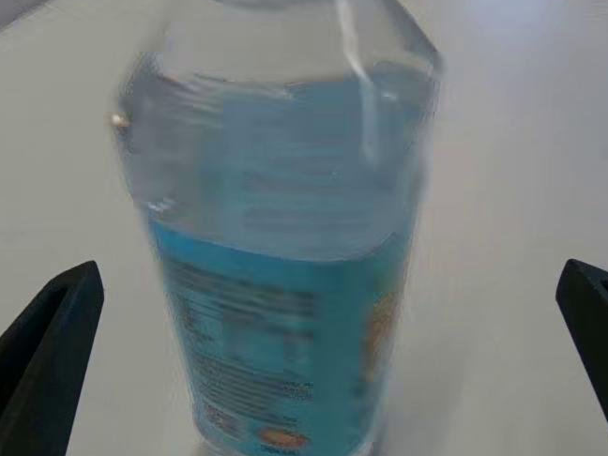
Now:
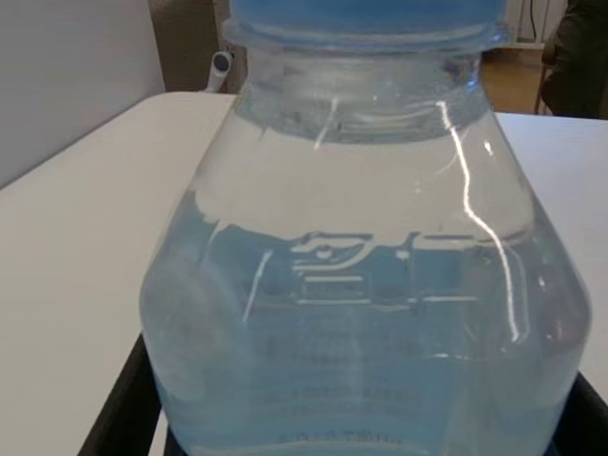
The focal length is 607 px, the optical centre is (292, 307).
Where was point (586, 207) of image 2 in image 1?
[568, 77]
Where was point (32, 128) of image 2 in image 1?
out of view
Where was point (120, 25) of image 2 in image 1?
out of view
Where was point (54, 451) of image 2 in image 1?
[61, 257]
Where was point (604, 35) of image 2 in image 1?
out of view
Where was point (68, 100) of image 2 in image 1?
out of view
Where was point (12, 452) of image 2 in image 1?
[24, 256]
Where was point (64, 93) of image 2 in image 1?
out of view
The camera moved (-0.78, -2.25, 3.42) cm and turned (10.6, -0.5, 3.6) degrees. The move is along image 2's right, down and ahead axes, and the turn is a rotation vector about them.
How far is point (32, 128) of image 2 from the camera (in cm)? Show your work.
Same point in image 1: out of view, so can't triangulate
Depth ≈ 44.9 cm
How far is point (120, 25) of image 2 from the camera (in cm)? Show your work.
Same point in image 1: out of view, so can't triangulate
Depth ≈ 51.6 cm
